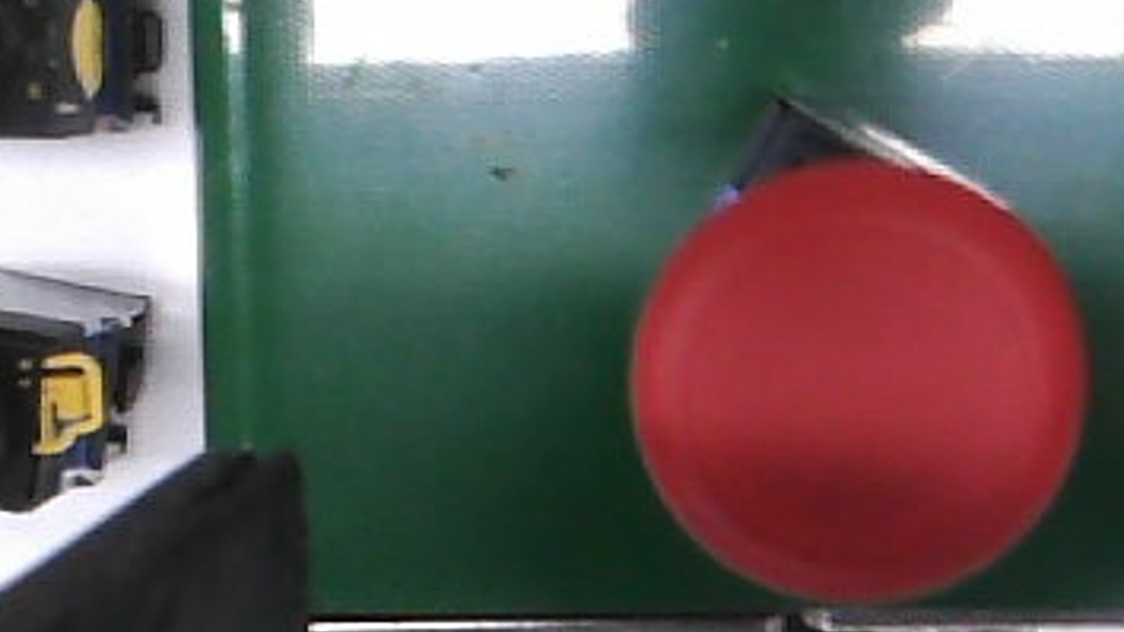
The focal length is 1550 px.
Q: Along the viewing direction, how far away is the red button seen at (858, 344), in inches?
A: ~4.7 inches
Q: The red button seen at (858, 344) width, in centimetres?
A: ~3.5 centimetres
